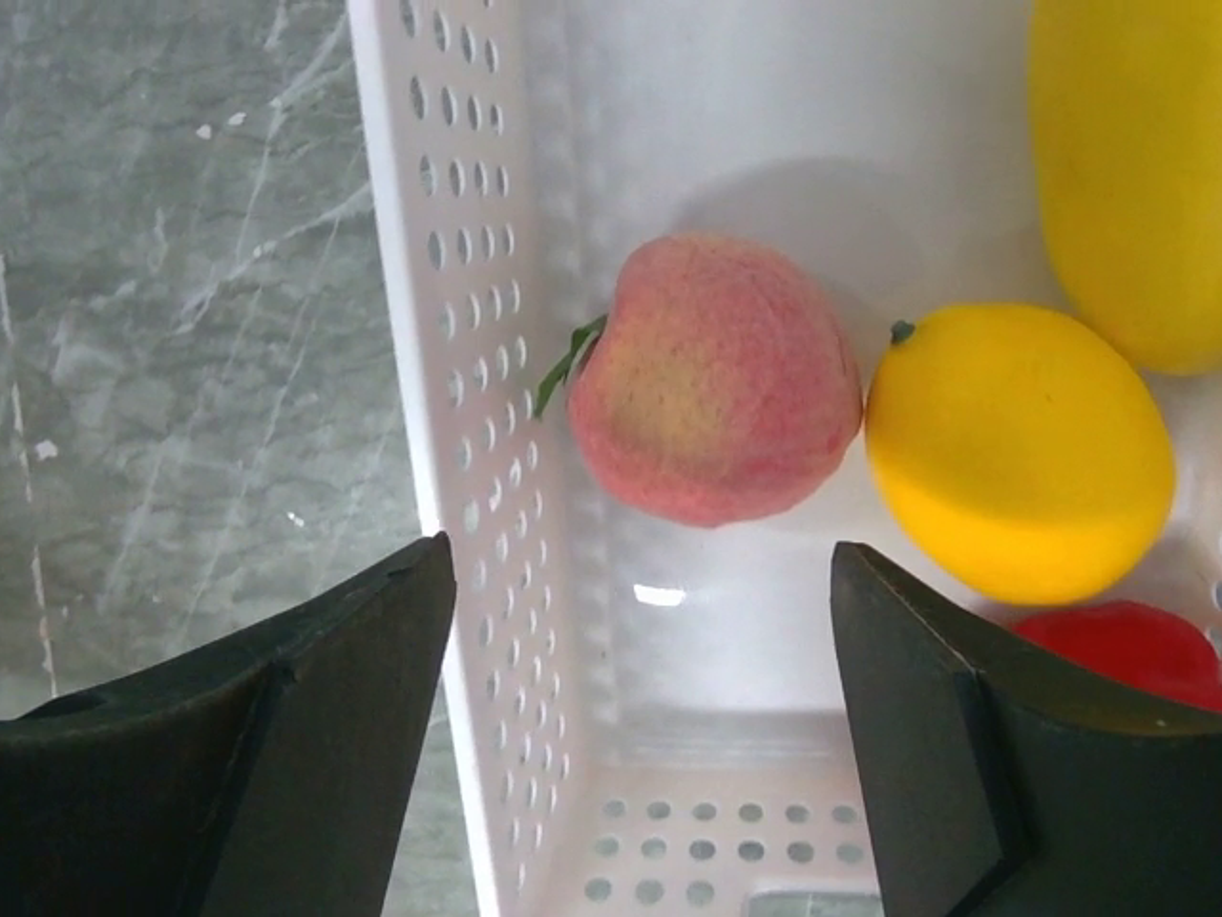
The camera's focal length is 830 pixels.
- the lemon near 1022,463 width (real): 71 millimetres.
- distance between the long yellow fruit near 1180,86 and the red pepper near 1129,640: 136 millimetres.
